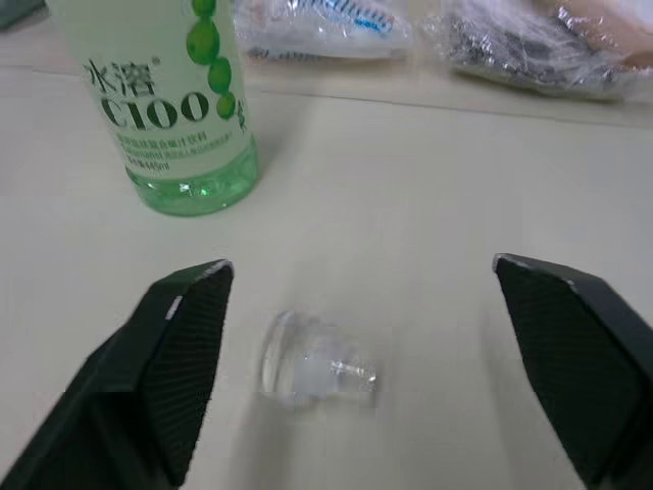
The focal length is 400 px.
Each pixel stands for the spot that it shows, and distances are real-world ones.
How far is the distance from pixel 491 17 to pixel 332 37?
11.5 cm

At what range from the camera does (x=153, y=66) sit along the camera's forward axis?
13.4 centimetres

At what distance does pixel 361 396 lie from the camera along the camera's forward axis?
123 millimetres

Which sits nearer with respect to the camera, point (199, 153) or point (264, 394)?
point (264, 394)

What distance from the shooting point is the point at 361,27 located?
0.817 ft

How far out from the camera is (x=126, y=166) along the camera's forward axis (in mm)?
172

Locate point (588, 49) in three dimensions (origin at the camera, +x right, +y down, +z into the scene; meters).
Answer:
(0.163, -0.120, 0.246)

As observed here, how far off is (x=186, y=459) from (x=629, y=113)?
0.289 meters

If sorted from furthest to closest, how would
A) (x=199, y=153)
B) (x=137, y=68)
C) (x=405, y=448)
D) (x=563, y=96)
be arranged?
(x=563, y=96), (x=199, y=153), (x=137, y=68), (x=405, y=448)

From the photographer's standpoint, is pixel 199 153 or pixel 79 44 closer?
pixel 79 44

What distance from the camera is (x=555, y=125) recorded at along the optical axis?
23.4 cm

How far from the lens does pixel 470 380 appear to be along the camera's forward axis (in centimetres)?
12.2

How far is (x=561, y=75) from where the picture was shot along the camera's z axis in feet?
0.769

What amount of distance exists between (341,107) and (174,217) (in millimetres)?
123

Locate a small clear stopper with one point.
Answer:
(317, 362)

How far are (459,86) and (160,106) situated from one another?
19.5cm

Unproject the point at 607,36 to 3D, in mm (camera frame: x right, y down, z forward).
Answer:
(173, -127, 243)

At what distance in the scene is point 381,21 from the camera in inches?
9.90
